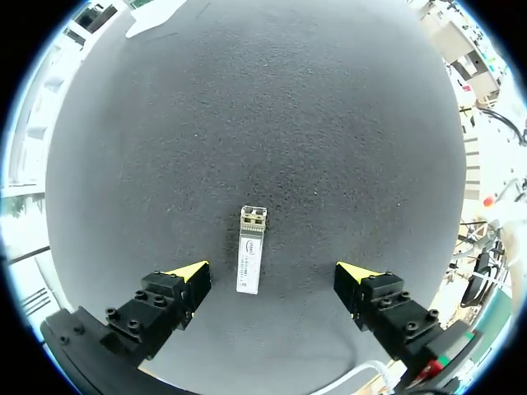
**Where along the depth axis is the label, counting from the camera? Roughly is fine. Answer in a sentence.**
Measured from the camera, the label is 9 cm away.

